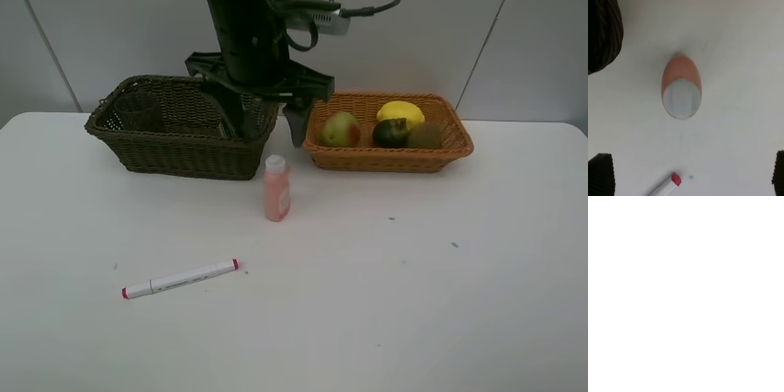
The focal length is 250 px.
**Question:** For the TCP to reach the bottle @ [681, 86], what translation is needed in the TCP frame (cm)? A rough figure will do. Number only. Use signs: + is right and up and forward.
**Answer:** (-1, +2, +6)

